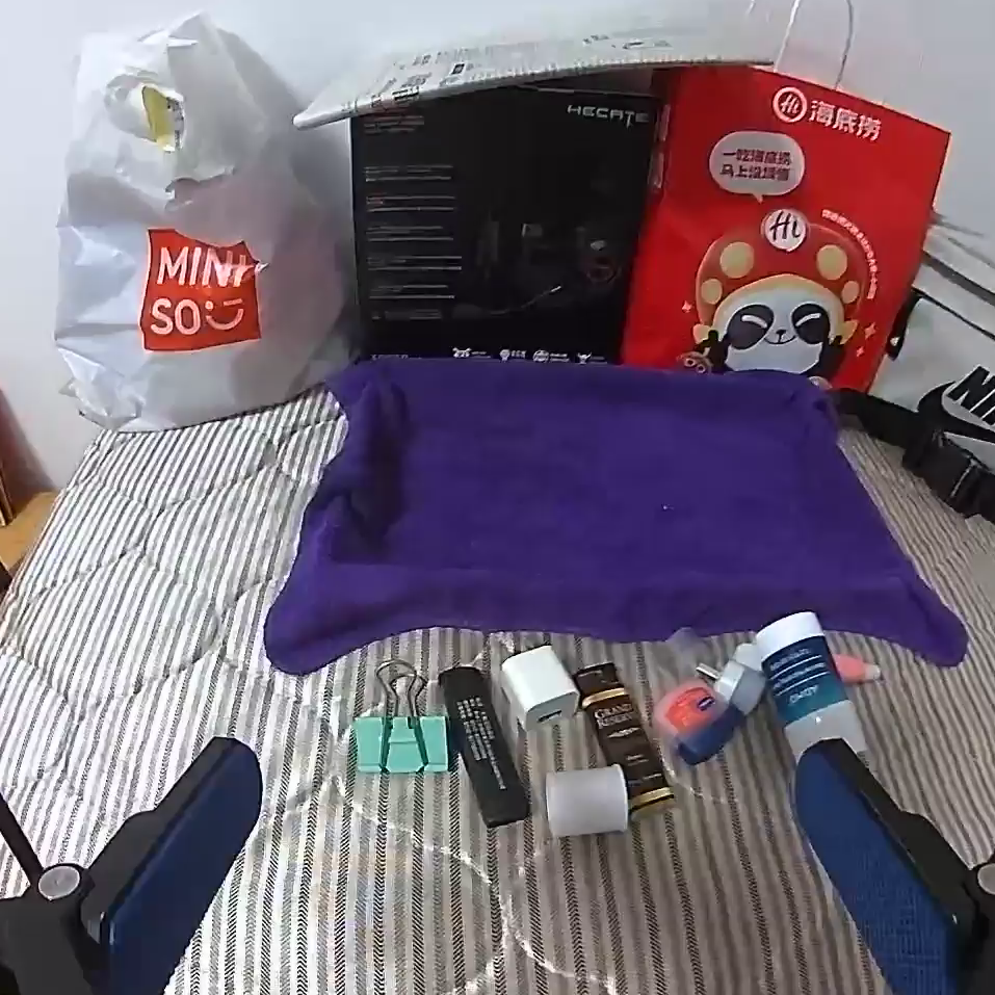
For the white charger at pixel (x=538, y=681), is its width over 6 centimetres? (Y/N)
N.
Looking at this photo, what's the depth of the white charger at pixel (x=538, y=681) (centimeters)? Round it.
29 centimetres.
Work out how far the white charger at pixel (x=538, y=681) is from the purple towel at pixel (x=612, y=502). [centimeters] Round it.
15 centimetres.
